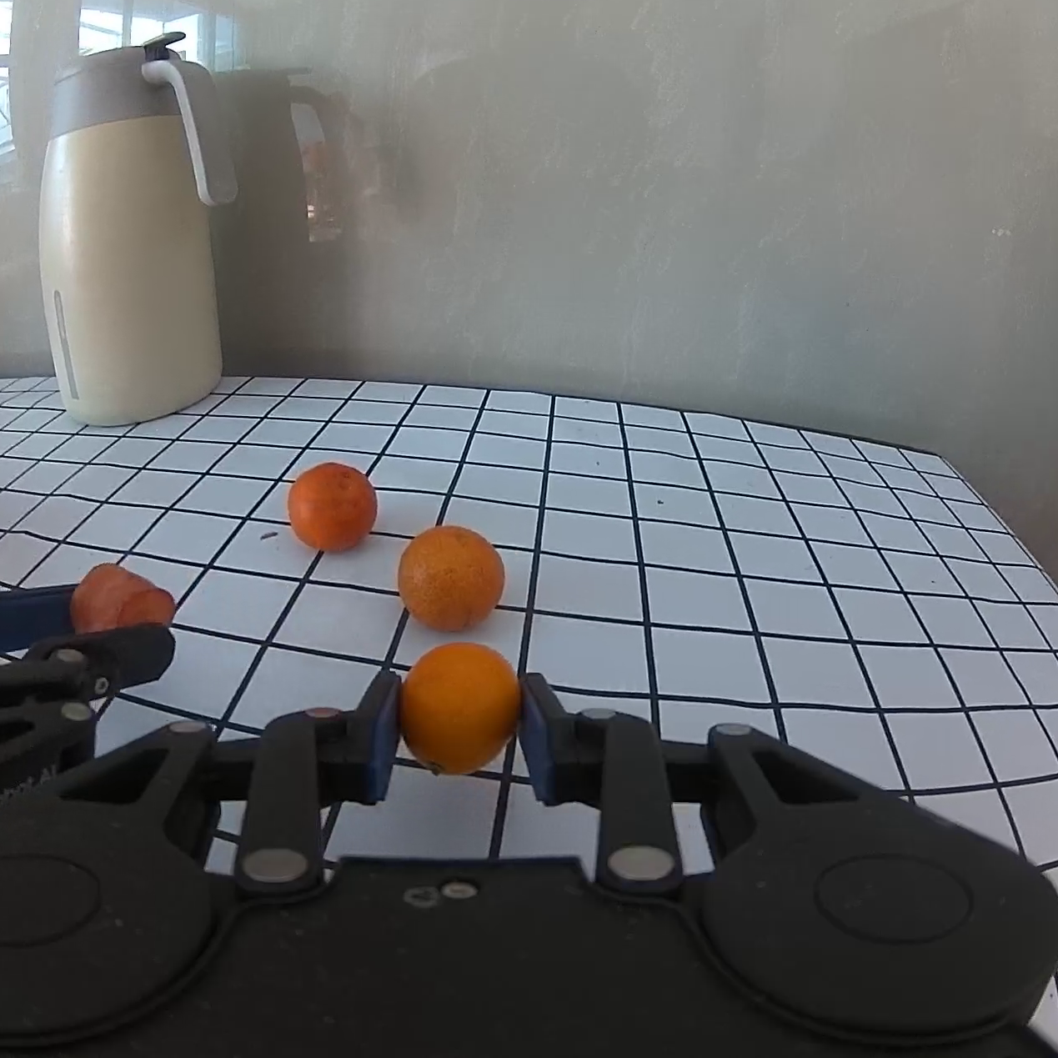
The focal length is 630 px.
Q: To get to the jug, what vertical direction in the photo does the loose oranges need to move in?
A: up
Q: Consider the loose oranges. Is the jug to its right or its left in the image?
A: left
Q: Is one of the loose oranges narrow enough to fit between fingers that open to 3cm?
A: No.
